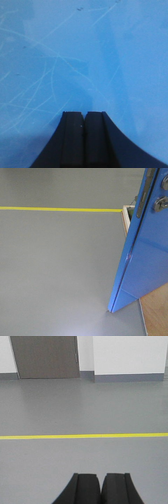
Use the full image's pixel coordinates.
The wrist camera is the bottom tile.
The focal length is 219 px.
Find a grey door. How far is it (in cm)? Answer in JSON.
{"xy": [46, 356], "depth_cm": 312.2}
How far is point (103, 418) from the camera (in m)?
2.123
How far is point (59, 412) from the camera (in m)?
2.259
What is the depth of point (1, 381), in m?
3.244
